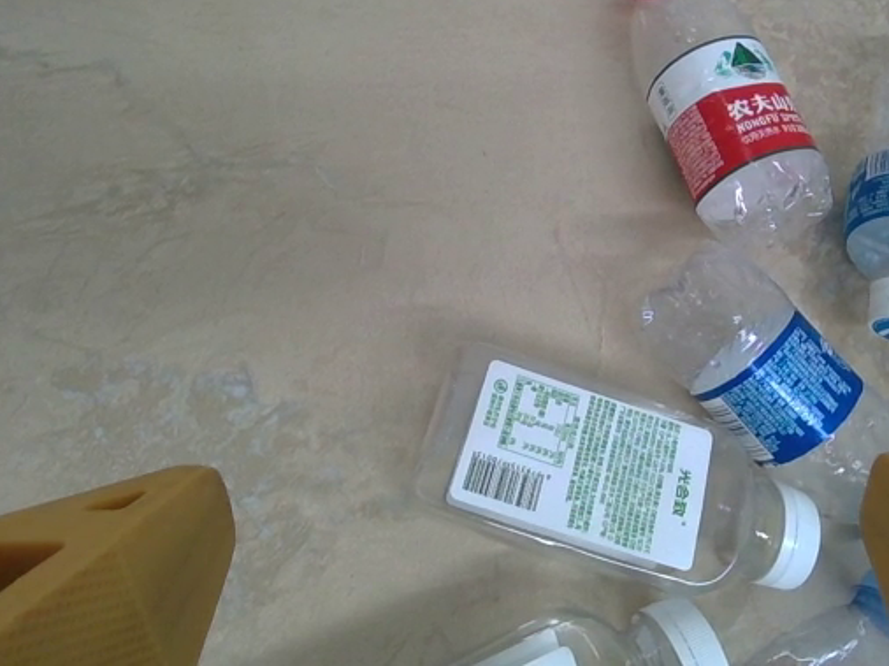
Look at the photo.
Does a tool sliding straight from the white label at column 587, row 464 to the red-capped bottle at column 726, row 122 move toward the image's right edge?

yes

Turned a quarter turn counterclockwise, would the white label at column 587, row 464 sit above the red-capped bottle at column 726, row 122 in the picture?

no

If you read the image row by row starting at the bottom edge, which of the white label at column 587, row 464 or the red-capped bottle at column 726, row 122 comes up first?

the white label

